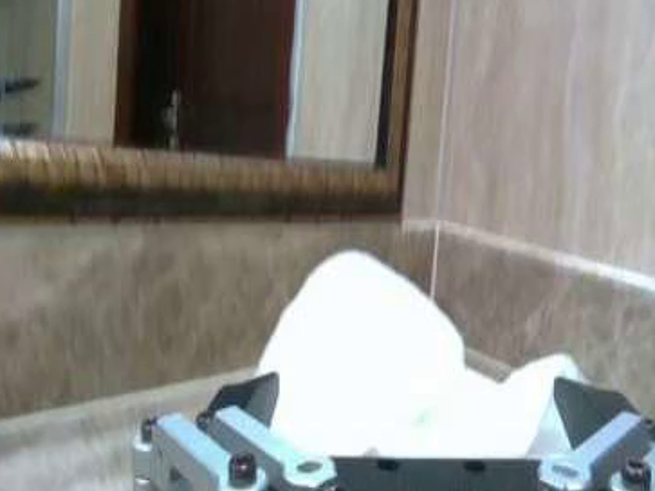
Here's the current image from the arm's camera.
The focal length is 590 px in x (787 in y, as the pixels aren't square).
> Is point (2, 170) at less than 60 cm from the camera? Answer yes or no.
Yes.
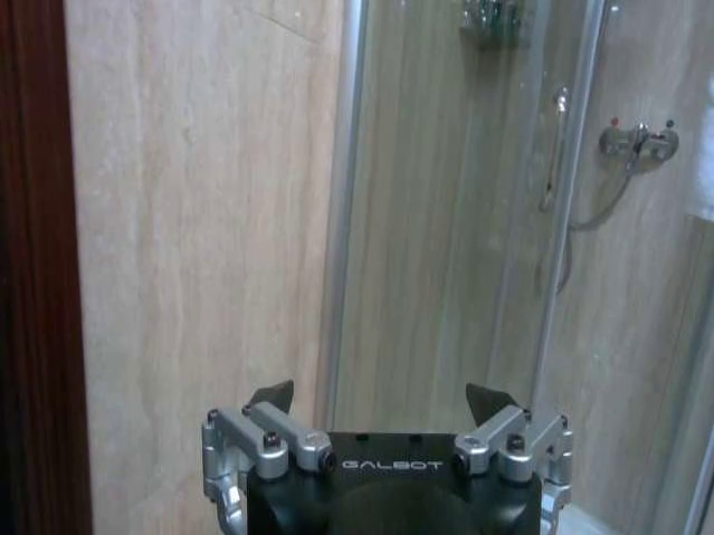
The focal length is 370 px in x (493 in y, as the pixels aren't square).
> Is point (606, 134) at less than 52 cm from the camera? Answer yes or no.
No.
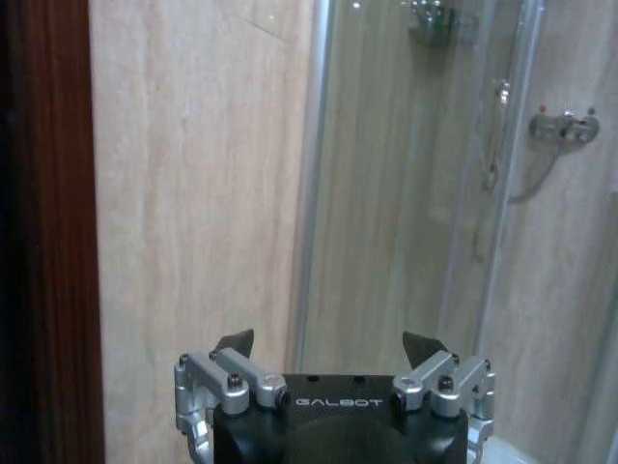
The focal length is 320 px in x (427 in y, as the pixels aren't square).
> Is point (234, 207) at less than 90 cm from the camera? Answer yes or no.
Yes.
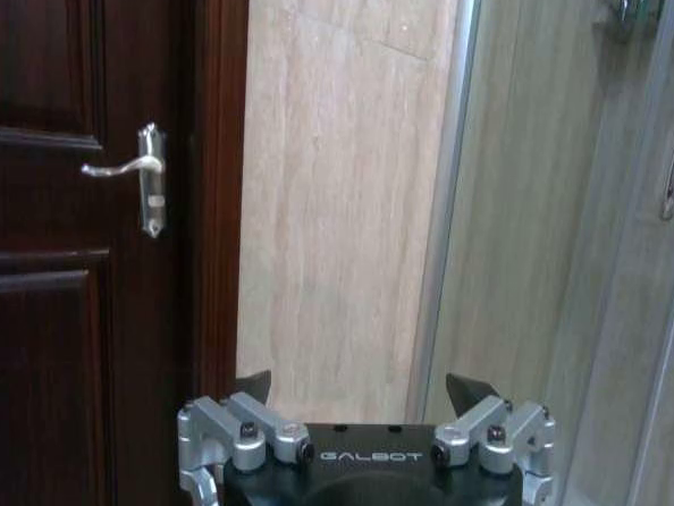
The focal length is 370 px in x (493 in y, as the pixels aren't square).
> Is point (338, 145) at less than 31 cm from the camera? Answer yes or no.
No.
